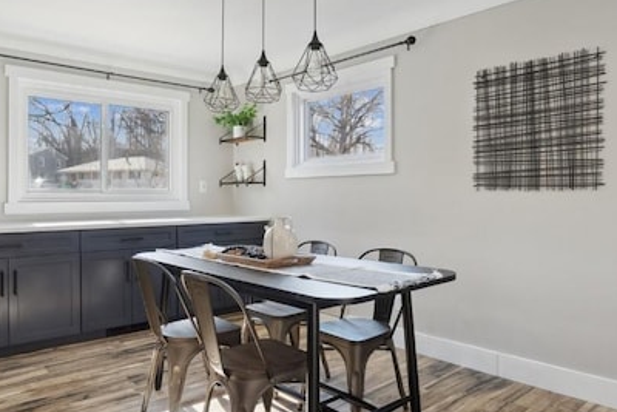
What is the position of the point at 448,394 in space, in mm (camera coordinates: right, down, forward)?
(807, 1087, 2767)

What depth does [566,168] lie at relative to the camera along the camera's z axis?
108 inches

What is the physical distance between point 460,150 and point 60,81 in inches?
130

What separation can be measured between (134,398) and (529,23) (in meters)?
3.15

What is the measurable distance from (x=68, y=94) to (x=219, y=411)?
10.2ft

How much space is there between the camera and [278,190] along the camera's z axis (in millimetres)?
4718

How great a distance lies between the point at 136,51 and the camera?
4.41m

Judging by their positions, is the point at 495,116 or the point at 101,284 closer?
the point at 495,116

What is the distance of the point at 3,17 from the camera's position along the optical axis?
3595 millimetres

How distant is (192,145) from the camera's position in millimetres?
5029

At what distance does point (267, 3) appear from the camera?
337 centimetres

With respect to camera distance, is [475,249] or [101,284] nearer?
[475,249]

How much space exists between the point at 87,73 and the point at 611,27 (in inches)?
156

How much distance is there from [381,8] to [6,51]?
2906 mm

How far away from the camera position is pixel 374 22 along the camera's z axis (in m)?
3.67

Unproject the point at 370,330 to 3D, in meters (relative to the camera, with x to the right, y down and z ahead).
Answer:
(0.31, 0.63, 2.42)

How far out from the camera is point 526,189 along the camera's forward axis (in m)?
2.92

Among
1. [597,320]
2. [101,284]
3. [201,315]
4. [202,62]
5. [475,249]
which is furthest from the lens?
[202,62]

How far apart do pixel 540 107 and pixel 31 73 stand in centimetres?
382

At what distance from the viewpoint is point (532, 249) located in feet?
9.51

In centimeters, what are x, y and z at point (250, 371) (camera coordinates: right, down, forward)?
(-23, 66, 193)

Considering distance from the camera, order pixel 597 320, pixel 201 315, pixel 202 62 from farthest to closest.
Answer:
1. pixel 202 62
2. pixel 597 320
3. pixel 201 315

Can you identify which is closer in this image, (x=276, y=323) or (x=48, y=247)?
(x=276, y=323)
